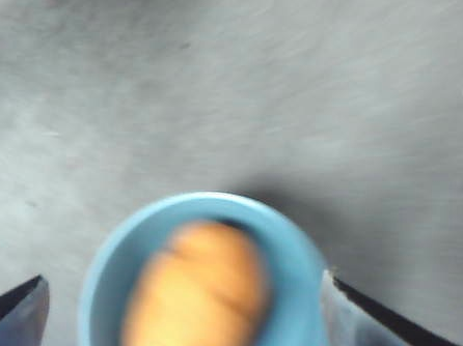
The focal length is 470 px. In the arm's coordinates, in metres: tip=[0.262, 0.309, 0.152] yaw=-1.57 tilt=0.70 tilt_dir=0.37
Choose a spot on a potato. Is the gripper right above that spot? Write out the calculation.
Potato: at (193, 312)
Spot straight below the gripper: (244, 302)
Error right in the image ≈ -0.023 m
Error up in the image ≈ -0.005 m
Image right, in the arm's axes = (cos(yaw), sin(yaw)) = (cos(-1.57), sin(-1.57)) = (0.001, -1.000)
Image up, in the arm's axes = (-sin(yaw), cos(yaw)) = (1.000, 0.001)
Move = error right × image right + error up × image up = -0.023 × (0.001, -1.000) + (-0.005) × (1.000, 0.001) = (-0.005, 0.023) m
Target = tip + move = (0.262, 0.309) + (-0.005, 0.023) = (0.257, 0.332) m
Distance to move = √((-0.005)² + 0.023²) = 0.024 m
Lined up (within 0.02 m)? 0.024 ≥ 0.02, so no
